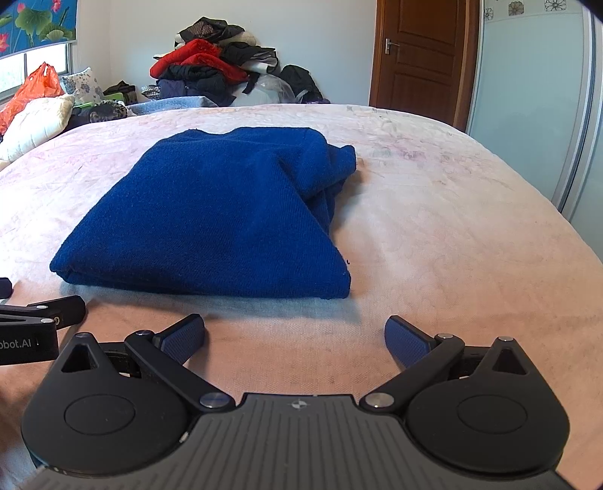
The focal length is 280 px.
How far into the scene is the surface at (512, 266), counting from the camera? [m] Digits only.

0.185

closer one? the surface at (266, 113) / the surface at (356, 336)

surface at (356, 336)

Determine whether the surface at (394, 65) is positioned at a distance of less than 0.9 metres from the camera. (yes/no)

No

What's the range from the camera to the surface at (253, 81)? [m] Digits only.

1.722

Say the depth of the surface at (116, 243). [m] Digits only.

0.153

